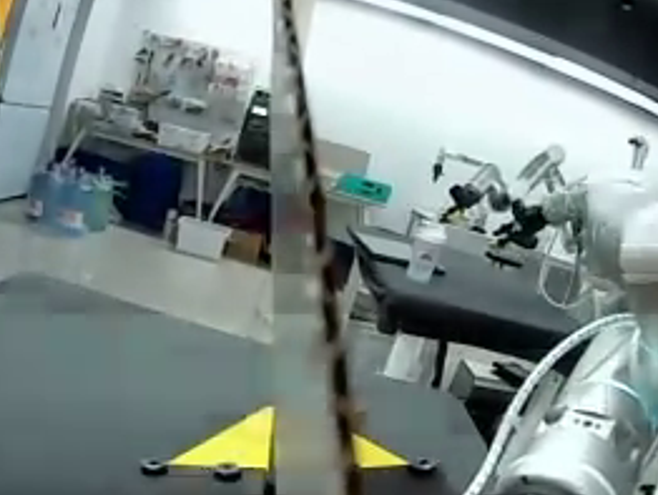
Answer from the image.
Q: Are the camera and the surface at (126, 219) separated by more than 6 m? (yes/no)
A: no
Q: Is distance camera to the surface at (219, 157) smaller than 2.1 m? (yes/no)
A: no
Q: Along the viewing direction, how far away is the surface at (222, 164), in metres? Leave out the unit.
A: 4.38
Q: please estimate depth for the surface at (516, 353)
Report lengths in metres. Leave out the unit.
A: 1.38
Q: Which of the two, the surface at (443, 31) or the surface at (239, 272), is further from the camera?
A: surface at (443, 31)
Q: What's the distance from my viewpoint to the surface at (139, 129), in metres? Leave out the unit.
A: 4.28
